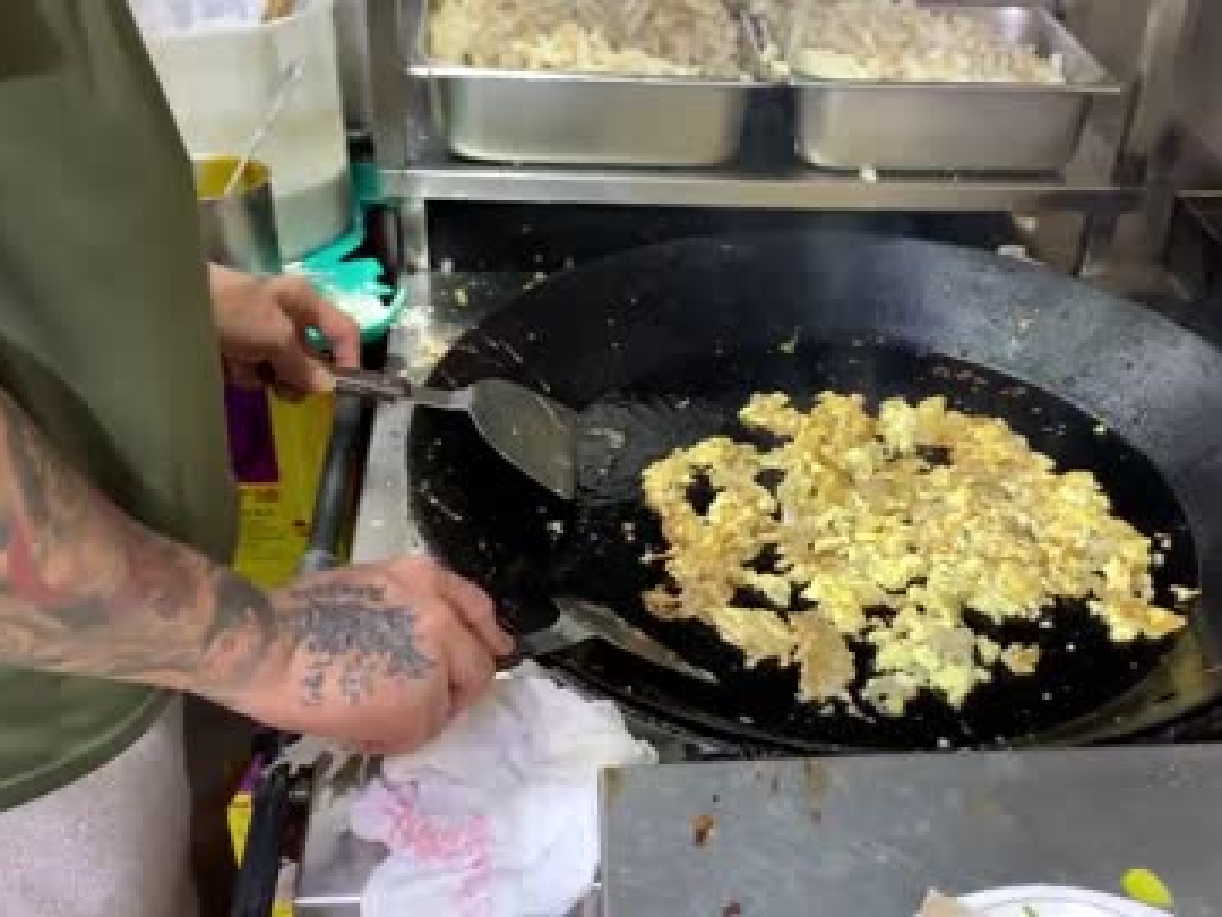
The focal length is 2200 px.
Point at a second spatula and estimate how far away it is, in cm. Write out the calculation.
Location: (493, 419)
Opposite edges: (334, 371), (575, 450)
Size in pixels = √((575 - 334)² + (450 - 371)²) = 254 px
Actual size ≈ 19.4 cm
Depth = focal length · actual size / size in pixels = 2200 · 19.4 / 254 = 168.0 cm
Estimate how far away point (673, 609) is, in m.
1.594
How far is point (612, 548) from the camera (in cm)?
165.0
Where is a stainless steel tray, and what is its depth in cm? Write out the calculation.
Location: (585, 117)
Opposite edges: (432, 110), (741, 120)
Size in pixels = √((741 - 432)² + (120 - 110)²) = 309 px
Actual size ≈ 25.6 cm
Depth = focal length · actual size / size in pixels = 2200 · 25.6 / 309 = 182.3 cm
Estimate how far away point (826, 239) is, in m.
1.912
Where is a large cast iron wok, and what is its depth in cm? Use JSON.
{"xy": [884, 344], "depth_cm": 191.6}
